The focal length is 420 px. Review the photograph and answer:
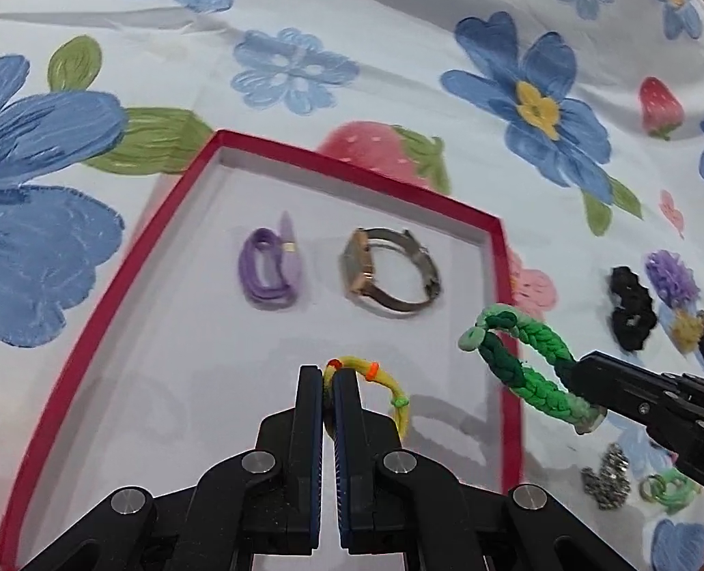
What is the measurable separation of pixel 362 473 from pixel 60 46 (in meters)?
0.39

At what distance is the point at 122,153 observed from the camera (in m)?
0.24

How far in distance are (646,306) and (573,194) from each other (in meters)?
0.14

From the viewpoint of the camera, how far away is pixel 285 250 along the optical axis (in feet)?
0.76

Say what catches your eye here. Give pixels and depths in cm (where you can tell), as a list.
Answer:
- small yellow elastic band (389, 391)
- purple scrunchie (672, 278): 38.1 cm
- metal chain (608, 476)
- metal watch (389, 271): 26.8 cm
- black scrunchie (631, 309): 30.1 cm
- purple hair tie (270, 268)

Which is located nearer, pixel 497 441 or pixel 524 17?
pixel 497 441

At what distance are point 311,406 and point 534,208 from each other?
32.5 centimetres

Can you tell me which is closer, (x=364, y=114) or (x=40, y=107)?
(x=40, y=107)

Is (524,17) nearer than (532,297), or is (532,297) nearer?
(532,297)

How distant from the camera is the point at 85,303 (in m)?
0.18

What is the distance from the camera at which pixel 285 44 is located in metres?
0.34

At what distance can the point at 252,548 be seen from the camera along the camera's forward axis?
64 mm

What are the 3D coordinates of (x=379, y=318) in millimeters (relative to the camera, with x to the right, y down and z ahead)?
(16, 19, 245)

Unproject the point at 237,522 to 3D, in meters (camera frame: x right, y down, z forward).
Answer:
(-0.018, 0.040, 0.060)

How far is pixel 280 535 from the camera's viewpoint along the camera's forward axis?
6.4 centimetres

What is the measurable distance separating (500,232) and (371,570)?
0.754 ft

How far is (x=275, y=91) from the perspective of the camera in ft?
1.10

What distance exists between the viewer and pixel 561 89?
1.615ft
